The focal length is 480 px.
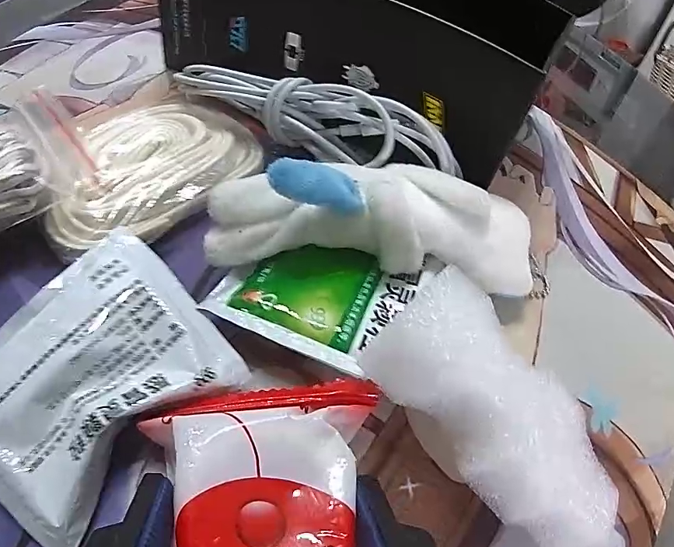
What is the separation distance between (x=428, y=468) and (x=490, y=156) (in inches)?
5.24

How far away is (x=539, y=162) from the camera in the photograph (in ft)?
0.79

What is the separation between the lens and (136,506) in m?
0.09

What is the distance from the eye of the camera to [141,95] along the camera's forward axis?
21.7 cm

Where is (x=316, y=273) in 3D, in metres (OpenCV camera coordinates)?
(-0.007, 0.000, 0.166)

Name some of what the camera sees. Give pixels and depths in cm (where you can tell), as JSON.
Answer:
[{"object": "green sachet", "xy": [308, 300], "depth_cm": 15.9}, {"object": "grey printed pouch", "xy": [82, 385], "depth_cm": 12.1}, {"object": "white foam wrap", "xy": [494, 409]}, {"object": "white plush toy", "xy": [362, 214], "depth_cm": 16.5}]

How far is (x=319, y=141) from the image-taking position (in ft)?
0.64

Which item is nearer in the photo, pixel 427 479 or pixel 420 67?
pixel 427 479

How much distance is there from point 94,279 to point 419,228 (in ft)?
0.36

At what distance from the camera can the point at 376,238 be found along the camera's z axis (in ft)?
0.56

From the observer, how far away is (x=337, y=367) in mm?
147

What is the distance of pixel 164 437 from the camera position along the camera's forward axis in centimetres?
11.1

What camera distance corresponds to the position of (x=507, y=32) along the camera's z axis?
24.6 centimetres

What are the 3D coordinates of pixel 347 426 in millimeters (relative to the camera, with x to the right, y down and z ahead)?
(3, 39, 118)

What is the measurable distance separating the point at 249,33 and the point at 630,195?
0.23 m

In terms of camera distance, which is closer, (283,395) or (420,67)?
(283,395)

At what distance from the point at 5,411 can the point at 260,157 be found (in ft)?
0.47

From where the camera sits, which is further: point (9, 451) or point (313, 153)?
point (313, 153)
